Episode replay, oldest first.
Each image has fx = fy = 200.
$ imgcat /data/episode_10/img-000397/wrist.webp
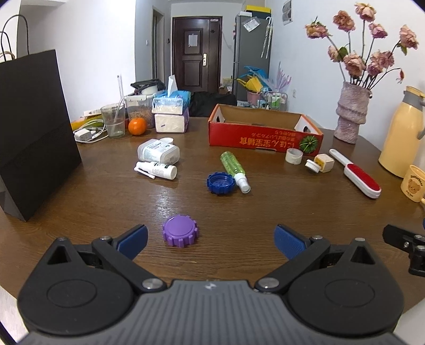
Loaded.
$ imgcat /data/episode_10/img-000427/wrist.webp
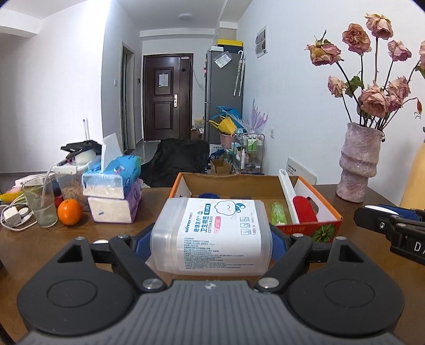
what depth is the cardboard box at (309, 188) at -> ~44.8 centimeters.
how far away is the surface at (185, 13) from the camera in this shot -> ~266.7 centimeters.
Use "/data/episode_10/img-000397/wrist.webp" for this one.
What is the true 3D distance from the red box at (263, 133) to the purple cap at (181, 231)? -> ~35.5 centimeters.
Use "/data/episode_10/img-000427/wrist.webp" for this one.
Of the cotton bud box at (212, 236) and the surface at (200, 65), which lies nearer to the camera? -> The cotton bud box at (212, 236).
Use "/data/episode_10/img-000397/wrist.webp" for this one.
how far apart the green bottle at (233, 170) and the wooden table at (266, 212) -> ~11.3 centimeters.
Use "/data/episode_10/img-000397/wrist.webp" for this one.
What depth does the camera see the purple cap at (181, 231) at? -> ~27.4 centimeters.
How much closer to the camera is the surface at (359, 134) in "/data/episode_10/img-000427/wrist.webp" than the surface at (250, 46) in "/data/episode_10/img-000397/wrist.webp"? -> 210.3 centimeters.
